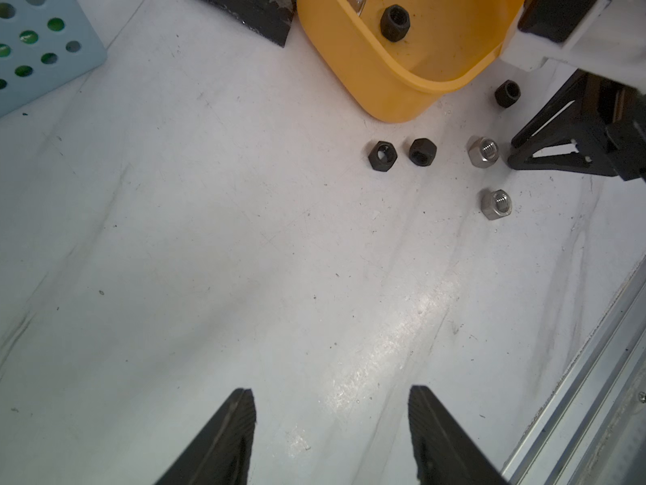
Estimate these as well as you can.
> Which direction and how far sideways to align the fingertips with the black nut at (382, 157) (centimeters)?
Roughly 5.3 cm to the right.
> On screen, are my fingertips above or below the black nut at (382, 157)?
In the shot, the fingertips are below the black nut at (382, 157).
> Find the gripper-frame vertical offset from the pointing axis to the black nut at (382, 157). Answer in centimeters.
In the gripper frame, the vertical correction needed to align with the black nut at (382, 157) is 4.3 cm up.
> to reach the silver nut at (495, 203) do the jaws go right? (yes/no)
yes
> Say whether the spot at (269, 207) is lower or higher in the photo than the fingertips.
In the photo, the spot at (269, 207) appears higher than the fingertips.
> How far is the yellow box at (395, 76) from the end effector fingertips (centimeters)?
17.9 cm.
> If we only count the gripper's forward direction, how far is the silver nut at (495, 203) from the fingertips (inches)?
Roughly 6.9 in.
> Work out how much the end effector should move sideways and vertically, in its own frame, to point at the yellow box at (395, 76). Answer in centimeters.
Shift 4.9 cm to the right and 9.8 cm up.
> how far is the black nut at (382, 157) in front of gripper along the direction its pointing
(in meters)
Around 0.179 m to go.
